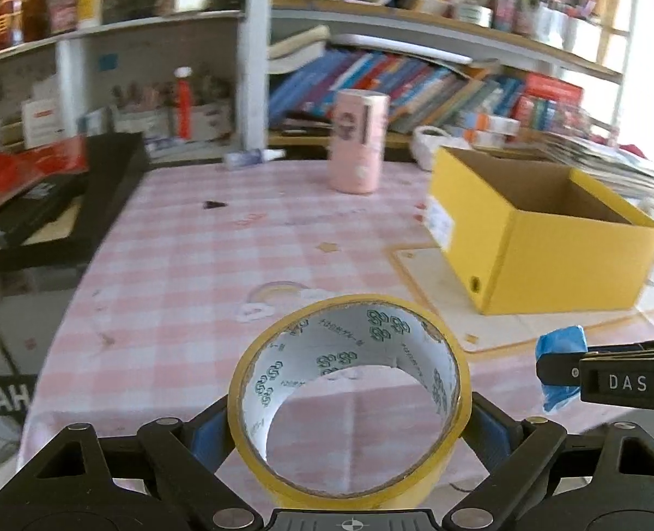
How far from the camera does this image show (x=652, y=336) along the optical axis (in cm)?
37.2

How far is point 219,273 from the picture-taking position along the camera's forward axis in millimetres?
433

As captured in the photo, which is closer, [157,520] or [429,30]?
[157,520]

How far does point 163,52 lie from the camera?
34.24 inches

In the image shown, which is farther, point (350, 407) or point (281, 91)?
point (281, 91)

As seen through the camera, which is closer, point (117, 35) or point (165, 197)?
point (165, 197)

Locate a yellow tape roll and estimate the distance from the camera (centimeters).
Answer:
(350, 399), 30.3 centimeters

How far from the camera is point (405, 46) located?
2.524ft

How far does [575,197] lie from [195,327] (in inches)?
21.70

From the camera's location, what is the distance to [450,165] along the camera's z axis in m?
0.474

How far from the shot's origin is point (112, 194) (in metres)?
0.557

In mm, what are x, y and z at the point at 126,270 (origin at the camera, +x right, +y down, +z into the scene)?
(-231, 2, 430)

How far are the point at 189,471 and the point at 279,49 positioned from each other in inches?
31.92

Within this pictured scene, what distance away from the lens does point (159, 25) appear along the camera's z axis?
2.670ft

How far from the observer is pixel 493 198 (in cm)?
36.9

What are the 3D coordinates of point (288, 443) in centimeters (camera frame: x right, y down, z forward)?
(-3.3, 14.2, 30.6)

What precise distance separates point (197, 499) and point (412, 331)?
0.101 meters

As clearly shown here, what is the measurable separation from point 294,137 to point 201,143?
230 mm
